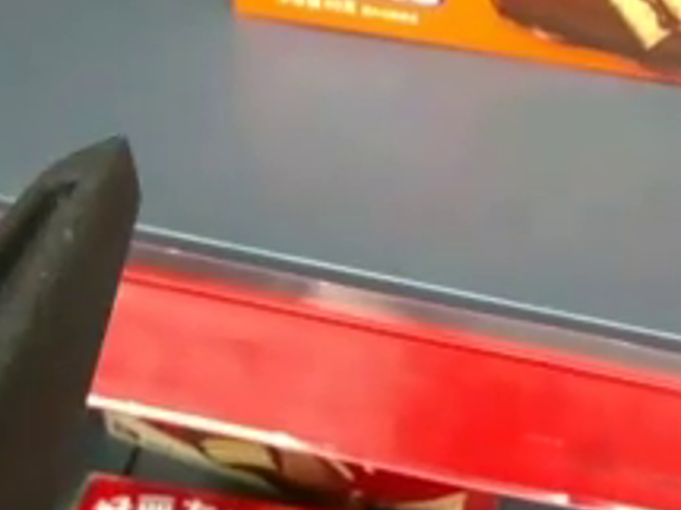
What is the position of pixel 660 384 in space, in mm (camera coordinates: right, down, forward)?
(77, 31, 242)

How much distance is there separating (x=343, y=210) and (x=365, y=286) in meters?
0.025

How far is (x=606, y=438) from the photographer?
252 millimetres

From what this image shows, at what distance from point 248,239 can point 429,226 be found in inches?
1.80

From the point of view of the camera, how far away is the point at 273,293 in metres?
0.256

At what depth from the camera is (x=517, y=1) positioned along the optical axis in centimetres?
29.3

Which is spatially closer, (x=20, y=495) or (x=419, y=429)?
(x=20, y=495)

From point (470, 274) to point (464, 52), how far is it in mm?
86

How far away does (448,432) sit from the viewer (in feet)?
0.857

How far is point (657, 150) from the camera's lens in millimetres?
287

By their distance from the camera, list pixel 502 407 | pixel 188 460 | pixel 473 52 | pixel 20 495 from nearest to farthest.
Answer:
1. pixel 20 495
2. pixel 502 407
3. pixel 473 52
4. pixel 188 460

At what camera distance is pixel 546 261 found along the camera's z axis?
10.23 inches

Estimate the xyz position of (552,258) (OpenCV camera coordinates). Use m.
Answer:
(0.055, 0.001, 0.261)

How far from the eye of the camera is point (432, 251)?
0.261m

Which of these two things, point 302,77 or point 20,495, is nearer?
point 20,495

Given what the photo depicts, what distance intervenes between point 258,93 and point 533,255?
0.305ft

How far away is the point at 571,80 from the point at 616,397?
10.5 cm

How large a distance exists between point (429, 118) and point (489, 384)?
0.082 meters

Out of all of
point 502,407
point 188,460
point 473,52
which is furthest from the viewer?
point 188,460

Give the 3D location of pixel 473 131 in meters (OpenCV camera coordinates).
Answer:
(0.038, -0.035, 0.289)

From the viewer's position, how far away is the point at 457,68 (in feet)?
1.006

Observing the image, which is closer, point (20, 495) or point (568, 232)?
point (20, 495)

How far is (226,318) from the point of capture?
0.850 feet
